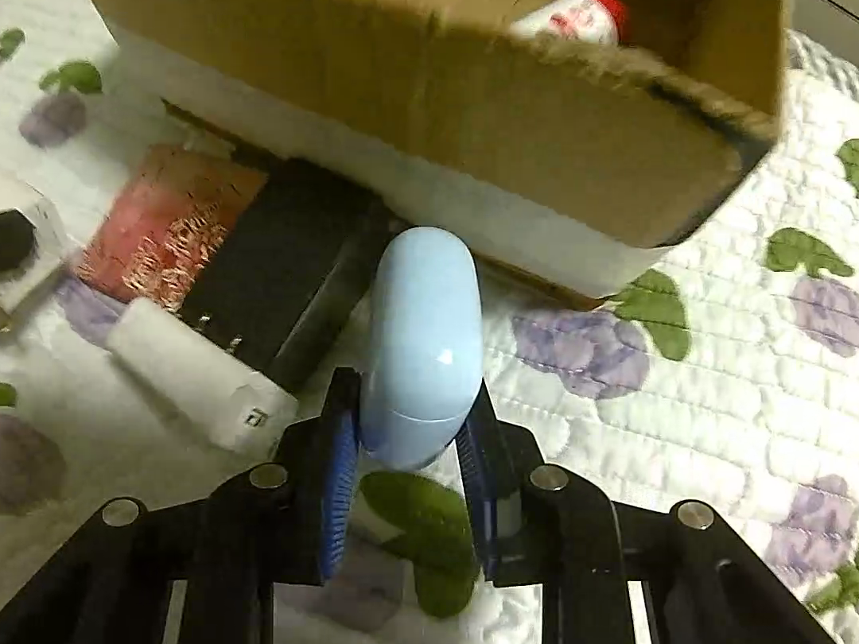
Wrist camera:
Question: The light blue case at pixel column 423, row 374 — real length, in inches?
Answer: 2.1

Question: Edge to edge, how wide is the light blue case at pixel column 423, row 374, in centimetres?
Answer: 2.1

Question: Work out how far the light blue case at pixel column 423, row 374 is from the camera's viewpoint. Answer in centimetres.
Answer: 8.4

